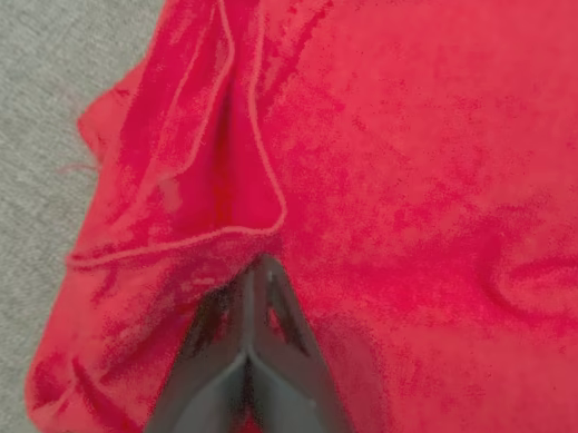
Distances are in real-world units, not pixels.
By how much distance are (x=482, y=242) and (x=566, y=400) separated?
0.117ft

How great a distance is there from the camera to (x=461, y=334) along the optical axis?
12.0 cm

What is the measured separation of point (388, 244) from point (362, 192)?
0.043 ft

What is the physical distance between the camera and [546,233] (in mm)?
122

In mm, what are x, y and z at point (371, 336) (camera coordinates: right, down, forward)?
(17, 26, 119)

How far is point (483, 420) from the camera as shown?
11.7cm

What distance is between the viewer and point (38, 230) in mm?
130

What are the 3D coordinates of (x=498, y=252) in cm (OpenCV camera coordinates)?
(4.4, 0.8, 12.2)

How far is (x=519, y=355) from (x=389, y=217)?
0.039 metres

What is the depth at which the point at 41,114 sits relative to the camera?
13.7 cm

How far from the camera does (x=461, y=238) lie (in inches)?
4.79

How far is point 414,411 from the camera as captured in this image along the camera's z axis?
0.117 m

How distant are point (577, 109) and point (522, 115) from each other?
0.036 ft

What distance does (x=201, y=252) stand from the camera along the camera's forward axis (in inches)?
3.64

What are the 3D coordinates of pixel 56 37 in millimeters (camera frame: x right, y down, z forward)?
(-62, -48, 142)

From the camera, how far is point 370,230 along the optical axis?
11.8 cm

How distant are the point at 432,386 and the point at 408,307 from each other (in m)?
0.017

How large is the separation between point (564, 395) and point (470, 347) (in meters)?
0.020
